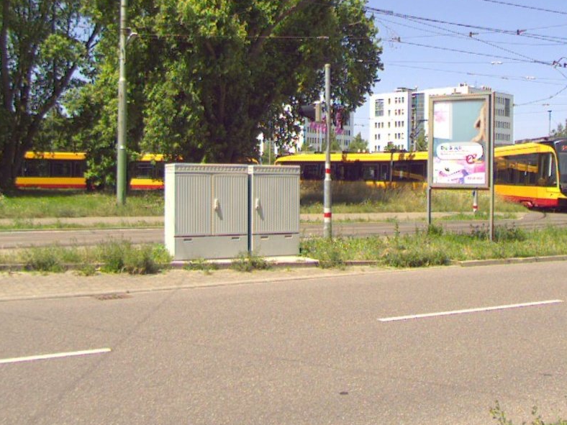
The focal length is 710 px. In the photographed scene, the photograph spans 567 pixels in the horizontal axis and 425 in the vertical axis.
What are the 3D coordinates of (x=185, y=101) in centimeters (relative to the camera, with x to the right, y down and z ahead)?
(-377, -408, 2696)

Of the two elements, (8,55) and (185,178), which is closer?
(185,178)

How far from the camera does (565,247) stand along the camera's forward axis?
48.2 feet

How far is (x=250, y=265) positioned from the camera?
1201 centimetres

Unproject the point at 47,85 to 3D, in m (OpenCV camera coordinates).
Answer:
(-15.51, -8.06, 46.40)

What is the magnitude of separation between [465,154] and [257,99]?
18807mm

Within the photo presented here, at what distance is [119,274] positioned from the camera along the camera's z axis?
10992 millimetres

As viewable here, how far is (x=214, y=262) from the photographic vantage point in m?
12.1

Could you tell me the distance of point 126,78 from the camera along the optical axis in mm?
28668

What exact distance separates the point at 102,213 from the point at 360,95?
27.1 m

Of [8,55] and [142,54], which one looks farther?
[8,55]

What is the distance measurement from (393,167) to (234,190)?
42.1m

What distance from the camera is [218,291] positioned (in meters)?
9.54

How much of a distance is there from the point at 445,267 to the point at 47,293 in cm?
633

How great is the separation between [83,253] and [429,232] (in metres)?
7.49

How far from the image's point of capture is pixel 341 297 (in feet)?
30.0

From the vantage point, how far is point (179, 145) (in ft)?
99.2

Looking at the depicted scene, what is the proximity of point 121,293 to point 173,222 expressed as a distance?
276 centimetres

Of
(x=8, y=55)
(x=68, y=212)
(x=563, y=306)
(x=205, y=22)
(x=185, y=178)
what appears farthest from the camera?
(x=8, y=55)

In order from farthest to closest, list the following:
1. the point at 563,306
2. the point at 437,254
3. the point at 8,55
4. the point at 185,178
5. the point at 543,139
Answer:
the point at 8,55
the point at 543,139
the point at 437,254
the point at 185,178
the point at 563,306

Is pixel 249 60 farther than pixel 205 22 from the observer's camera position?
Yes

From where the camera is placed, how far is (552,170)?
3191 cm

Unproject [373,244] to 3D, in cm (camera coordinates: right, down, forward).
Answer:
(173, 58, 1357)
